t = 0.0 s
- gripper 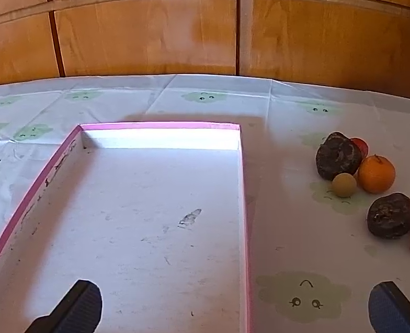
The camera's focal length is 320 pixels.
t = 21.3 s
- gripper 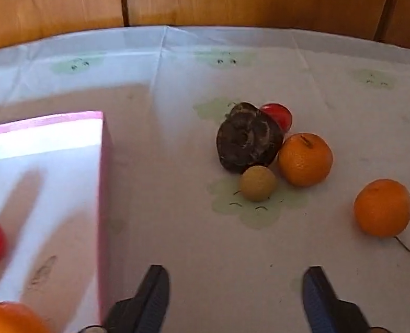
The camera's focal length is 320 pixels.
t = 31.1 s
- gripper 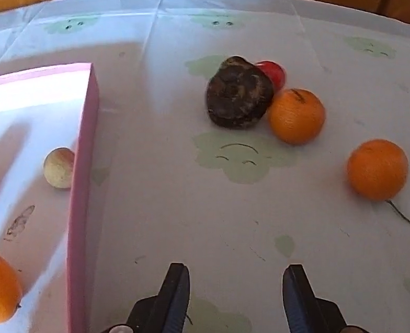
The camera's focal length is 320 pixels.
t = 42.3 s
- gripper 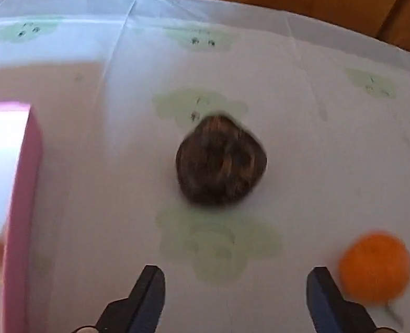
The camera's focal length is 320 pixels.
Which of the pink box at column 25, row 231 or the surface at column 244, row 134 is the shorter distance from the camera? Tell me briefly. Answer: The pink box at column 25, row 231.
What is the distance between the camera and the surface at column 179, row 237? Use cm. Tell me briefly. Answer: Roughly 16.8cm.
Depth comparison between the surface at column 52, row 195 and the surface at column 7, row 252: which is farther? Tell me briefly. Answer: Looks like the surface at column 52, row 195.
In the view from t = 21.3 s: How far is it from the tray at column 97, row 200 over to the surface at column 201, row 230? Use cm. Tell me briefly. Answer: Around 7.0cm, point to point.
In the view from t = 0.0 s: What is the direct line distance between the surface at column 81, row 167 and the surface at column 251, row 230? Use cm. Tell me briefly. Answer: approx 19.5cm
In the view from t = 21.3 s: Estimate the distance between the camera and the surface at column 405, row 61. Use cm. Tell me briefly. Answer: Estimated at 39.3cm.
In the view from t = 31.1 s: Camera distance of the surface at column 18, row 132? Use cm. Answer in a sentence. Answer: That's 21.2cm.
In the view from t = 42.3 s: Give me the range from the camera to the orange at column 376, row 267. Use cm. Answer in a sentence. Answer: The orange at column 376, row 267 sits about 14.1cm away.
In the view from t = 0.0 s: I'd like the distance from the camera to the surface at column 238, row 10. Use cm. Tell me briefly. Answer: 50.5cm or so.
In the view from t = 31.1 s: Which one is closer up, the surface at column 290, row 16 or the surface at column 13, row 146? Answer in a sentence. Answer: The surface at column 13, row 146 is nearer the lens.
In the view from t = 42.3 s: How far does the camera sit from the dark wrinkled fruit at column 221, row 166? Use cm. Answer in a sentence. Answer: I'd say 16.9cm.
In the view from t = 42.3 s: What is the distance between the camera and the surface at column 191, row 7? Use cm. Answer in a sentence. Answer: The surface at column 191, row 7 sits about 31.3cm away.
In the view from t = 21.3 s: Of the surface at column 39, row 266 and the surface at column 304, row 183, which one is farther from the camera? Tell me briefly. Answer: Farther: the surface at column 304, row 183
